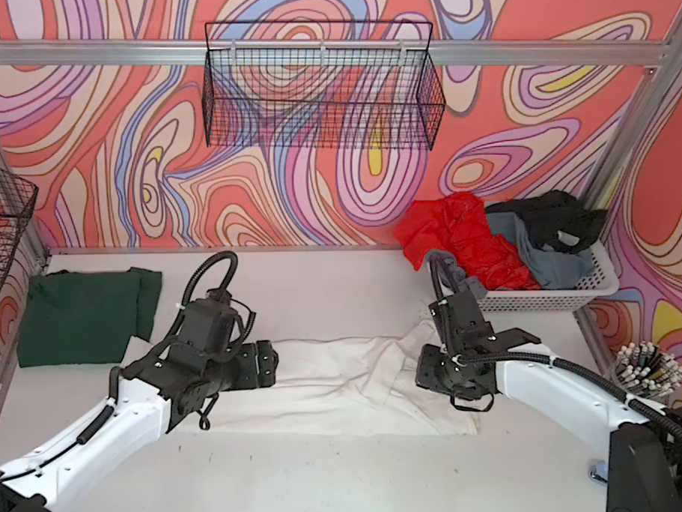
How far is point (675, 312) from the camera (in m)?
0.926
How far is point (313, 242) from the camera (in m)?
1.288
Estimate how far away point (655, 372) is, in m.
0.833
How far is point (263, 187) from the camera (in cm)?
117.7
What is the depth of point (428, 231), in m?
1.123
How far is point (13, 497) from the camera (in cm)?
44.9
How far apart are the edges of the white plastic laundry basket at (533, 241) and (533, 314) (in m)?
0.144
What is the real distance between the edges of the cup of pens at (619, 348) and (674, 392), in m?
0.093
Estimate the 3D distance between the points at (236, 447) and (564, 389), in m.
0.550
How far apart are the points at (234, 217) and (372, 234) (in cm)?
31.9
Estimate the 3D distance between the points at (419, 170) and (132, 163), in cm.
59.3
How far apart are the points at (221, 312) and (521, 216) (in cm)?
77.8
